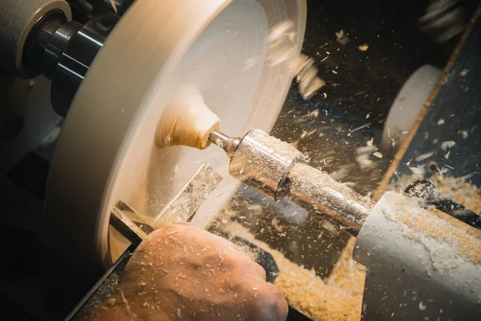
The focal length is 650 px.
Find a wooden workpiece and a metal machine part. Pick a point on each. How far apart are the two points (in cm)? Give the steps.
Wooden workpiece: pixel (187, 121), depth ≈ 51.6 cm
Metal machine part: pixel (293, 179), depth ≈ 52.1 cm
Offset in the image plane ≈ 9.6 cm
Depth offset = 52.1 − 51.6 = 0.5 cm
Distance = √(offset in the image plane² + depth offset²) = √(9.6² + 0.5²) = 9.6 cm
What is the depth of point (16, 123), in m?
0.63
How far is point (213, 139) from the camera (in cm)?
54.2
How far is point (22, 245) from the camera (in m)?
0.67
